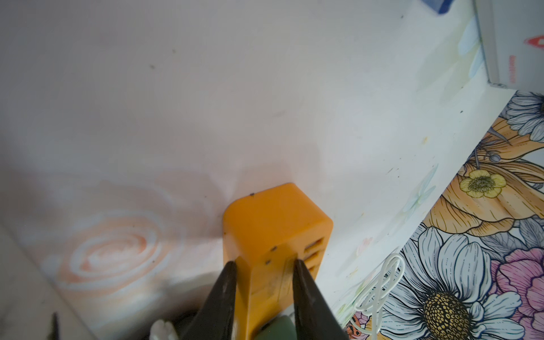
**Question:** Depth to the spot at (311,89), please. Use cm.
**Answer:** 9.1

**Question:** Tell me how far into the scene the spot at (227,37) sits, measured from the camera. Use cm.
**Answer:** 6.3

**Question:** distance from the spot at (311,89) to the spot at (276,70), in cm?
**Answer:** 2.2

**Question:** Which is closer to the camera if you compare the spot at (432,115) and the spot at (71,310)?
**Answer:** spot at (71,310)

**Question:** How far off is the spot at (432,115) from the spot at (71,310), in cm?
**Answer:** 28.9

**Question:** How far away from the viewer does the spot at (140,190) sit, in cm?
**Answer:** 7.1

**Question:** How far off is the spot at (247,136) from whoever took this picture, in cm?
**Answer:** 8.5

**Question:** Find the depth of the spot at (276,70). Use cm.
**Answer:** 7.8

